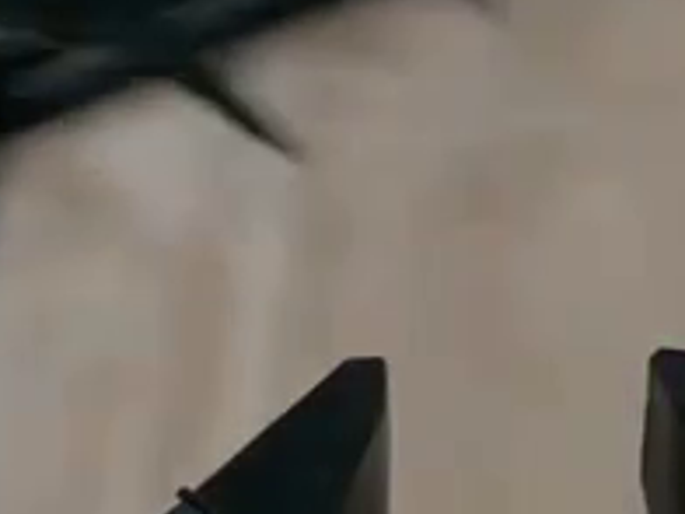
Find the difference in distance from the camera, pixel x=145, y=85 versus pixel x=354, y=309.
0.175 meters
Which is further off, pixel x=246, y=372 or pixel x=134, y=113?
pixel x=134, y=113
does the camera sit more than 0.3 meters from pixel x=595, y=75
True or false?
true
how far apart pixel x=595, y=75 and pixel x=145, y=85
0.278 meters
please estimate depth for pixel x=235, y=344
0.487 meters
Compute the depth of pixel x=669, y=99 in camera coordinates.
0.433 meters
